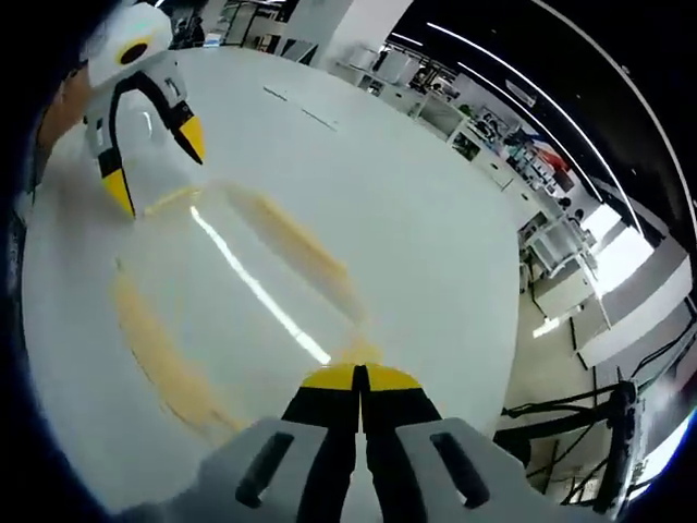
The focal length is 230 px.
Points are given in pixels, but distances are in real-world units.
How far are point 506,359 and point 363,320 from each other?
0.661ft

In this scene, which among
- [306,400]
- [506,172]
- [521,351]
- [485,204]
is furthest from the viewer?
[506,172]

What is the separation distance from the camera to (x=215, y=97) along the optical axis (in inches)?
11.88

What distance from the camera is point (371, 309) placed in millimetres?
189

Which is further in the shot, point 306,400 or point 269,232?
point 269,232

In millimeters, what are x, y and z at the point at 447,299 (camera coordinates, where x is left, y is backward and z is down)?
(-94, -238, 38)

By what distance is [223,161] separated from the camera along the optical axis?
0.21 m

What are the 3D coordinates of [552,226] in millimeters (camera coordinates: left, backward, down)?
(-1841, -1622, -370)

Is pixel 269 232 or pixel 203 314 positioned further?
pixel 269 232

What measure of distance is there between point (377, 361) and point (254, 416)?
98mm

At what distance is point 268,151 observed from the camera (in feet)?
0.84

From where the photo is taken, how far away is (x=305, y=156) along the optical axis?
0.928 feet

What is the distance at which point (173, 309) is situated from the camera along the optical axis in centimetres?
11.5

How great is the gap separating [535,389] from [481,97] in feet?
18.65

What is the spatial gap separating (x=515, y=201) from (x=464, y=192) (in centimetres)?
171.3

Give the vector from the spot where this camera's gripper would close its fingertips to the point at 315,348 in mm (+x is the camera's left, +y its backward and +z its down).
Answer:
(43, -22, 2)

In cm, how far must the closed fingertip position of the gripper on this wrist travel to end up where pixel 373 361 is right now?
3.8

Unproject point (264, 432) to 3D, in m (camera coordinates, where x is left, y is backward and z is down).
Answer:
(0.030, -0.052, 0.051)

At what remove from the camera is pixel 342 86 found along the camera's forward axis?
71.8 centimetres

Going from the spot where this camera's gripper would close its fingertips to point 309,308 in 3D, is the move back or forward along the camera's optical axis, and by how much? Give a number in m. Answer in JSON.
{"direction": "forward", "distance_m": 0.038}

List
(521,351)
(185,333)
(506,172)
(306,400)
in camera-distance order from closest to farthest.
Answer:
(306,400) → (185,333) → (521,351) → (506,172)

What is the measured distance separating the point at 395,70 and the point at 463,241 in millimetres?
2430

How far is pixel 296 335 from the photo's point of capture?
0.15 meters

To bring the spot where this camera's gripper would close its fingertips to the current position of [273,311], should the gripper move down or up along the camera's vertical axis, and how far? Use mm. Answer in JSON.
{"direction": "up", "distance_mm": 23}

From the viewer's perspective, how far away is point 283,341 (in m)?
0.14

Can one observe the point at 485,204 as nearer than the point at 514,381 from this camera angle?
Yes

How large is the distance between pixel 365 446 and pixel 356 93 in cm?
99.7
